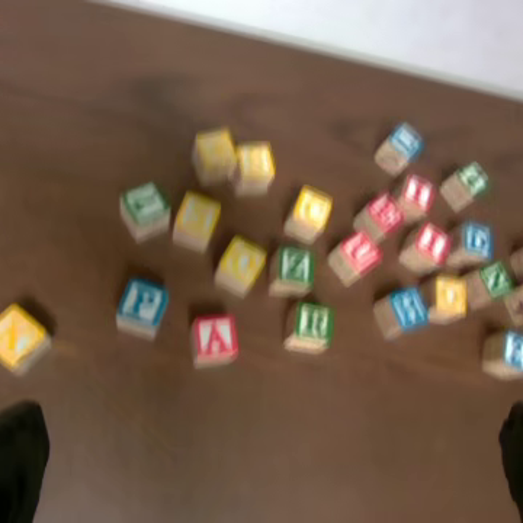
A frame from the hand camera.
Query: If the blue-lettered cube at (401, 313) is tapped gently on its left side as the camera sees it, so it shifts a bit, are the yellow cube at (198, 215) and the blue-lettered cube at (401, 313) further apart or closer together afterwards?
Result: Further apart.
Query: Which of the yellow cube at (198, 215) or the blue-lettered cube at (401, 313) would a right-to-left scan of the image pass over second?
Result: The yellow cube.
